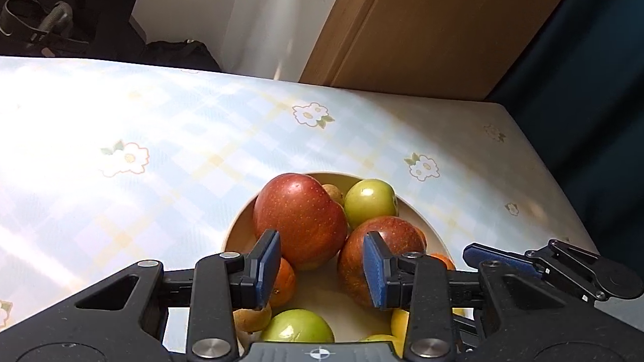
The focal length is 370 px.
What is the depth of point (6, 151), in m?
0.226
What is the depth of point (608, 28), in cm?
43.8
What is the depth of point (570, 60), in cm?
50.8
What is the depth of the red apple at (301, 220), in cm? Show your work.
Real size ≈ 6.6 cm
Edges: (262, 189), (338, 251)
Size in pixels = √((338 − 262)² + (251 − 189)²) = 98 px
Depth = focal length × real size / size in pixels = 370 × 6.6 / 98 = 24.9 cm
